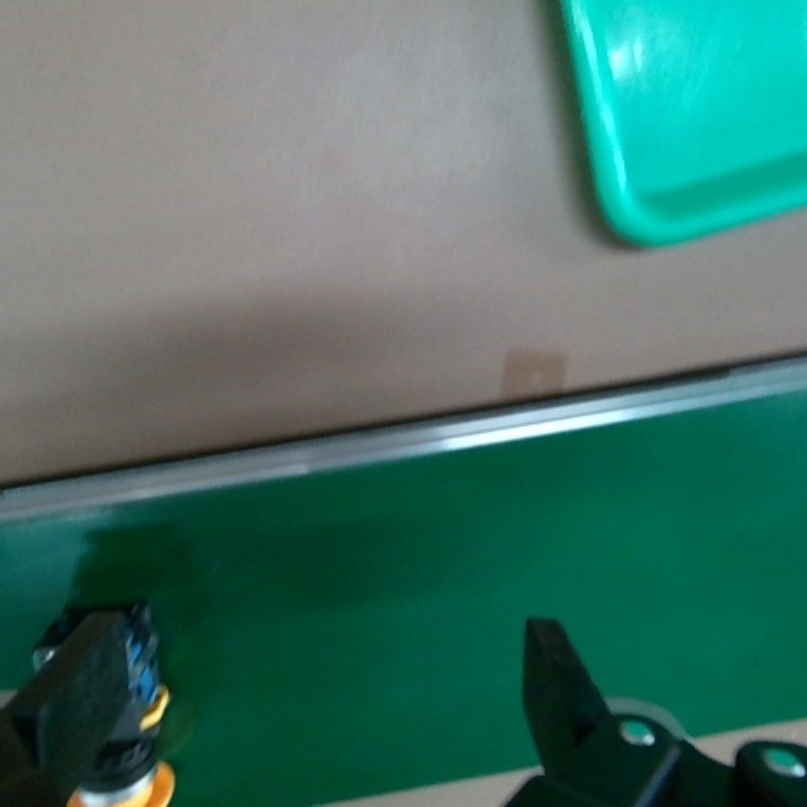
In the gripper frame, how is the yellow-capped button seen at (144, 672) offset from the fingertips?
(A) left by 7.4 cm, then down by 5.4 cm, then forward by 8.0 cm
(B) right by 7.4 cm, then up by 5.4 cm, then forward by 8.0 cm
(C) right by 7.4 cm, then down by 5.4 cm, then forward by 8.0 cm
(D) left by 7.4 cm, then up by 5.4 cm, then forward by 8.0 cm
(A)

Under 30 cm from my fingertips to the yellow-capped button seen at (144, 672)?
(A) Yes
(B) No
(A)

